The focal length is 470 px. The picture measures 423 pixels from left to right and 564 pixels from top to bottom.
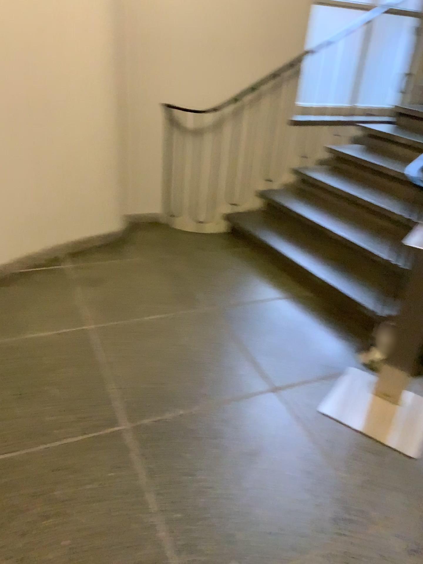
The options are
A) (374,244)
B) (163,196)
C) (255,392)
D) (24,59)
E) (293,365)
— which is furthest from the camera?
(163,196)

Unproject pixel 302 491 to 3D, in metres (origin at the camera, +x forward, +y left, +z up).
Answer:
(1.63, -0.32, -0.75)

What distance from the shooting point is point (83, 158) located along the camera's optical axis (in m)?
3.01

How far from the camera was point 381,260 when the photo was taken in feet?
9.20

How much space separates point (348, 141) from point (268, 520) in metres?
3.38

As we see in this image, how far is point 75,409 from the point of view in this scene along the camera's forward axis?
73.8 inches

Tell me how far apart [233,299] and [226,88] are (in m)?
1.80

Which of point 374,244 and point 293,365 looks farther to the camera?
point 374,244

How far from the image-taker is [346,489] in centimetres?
165

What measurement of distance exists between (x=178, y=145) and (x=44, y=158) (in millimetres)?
1197

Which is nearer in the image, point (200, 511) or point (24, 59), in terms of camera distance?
point (200, 511)

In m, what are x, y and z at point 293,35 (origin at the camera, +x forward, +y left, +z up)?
(3.64, -0.64, 1.88)

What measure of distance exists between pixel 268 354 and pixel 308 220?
4.25ft

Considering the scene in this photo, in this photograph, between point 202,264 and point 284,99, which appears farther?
point 284,99

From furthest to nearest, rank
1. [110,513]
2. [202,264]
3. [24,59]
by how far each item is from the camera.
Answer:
[202,264] > [24,59] > [110,513]

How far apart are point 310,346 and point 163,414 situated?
2.99ft

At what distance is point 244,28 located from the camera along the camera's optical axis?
3.45 m

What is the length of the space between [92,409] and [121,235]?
5.97 feet

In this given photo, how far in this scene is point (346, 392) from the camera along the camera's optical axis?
211 cm

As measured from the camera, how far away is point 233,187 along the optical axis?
4.03m

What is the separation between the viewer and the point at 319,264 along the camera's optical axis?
2.97m

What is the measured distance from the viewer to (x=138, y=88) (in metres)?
3.32

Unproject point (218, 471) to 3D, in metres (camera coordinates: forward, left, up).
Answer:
(1.67, -0.03, -0.70)
